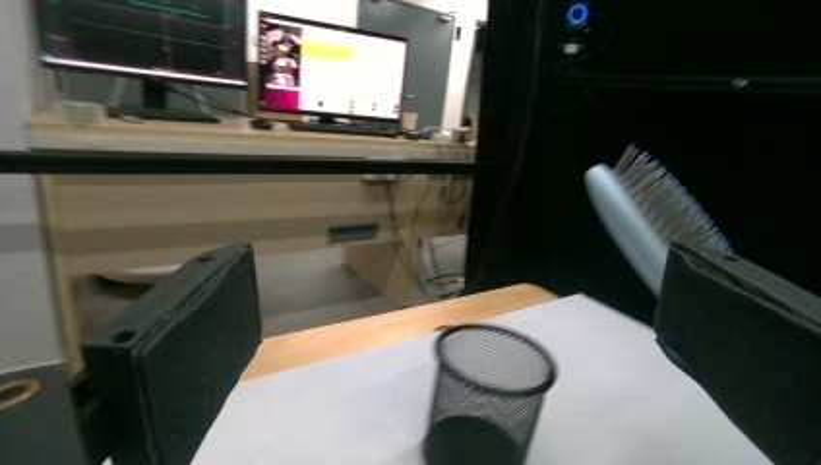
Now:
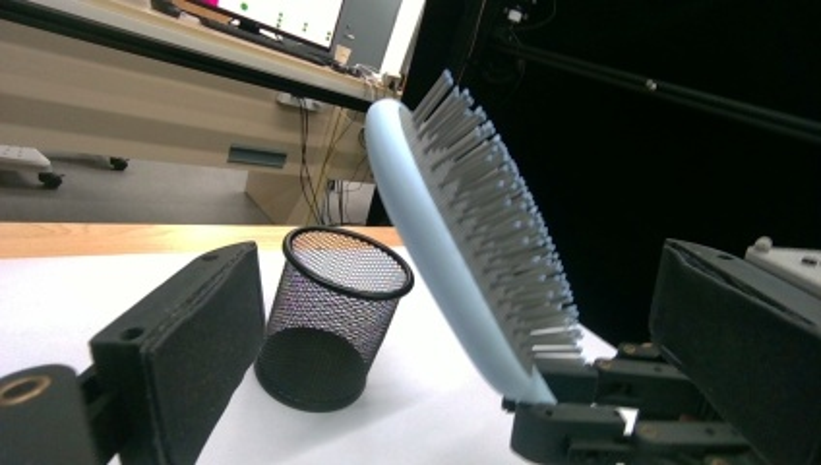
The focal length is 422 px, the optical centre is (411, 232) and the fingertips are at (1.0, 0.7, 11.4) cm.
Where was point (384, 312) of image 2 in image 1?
[531, 407]
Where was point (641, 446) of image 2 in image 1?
out of view
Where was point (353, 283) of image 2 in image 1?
[501, 380]
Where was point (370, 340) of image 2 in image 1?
[522, 431]
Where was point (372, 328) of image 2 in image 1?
[523, 422]
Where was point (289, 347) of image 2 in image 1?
[451, 437]
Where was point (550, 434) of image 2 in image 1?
out of view
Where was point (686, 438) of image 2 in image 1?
out of view
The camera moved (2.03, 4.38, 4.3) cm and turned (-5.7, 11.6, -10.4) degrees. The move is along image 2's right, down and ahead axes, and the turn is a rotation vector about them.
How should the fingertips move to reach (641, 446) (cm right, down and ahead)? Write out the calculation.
Match in image 1: out of view, so can't triangulate
Depth ≈ 15.0 cm
Right of the camera ≈ 8.3 cm
Down from the camera ≈ 7.7 cm
Offset = (right, down, depth) - fingertips = (8.3, 7.7, 15.0) - (1.0, 0.7, 11.4) = (7.3, 7.0, 3.6) cm
Would closing now pinch that exact spot? no
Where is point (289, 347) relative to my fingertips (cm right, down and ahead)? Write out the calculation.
Match in image 1: (451, 437)
Lens distortion: small
Without the rotation = (451, 437) rotated by (5.7, -11.6, 10.4) degrees = (333, 385)
Disparity in x = 333 - 289 = 44 px
Pixels from centre = 333 - 411 = -78 px
Depth = (focal length × move right - pixels from centre × move ahead) / disparity = (422 × 2.03 - (-78) × 4.3) / 44 = (856.66 - (-335.4)) / 44 = 1192.06 / 44 = 27.1 cm
Right of the camera = (x - centre x) × depth / focal length = (289 - 411) × 27.1 / 422 = -7.8 cm
Down from the camera = (y - centre y) × depth / focal length = (347 - 232) × 27.1 / 422 = 7.4 cm
Offset = (right, down, depth) - fingertips = (-7.8, 7.4, 27.1) - (1.0, 0.7, 11.4) = (-8.8, 6.7, 15.7) cm
Would closing now pinch that exact spot? no
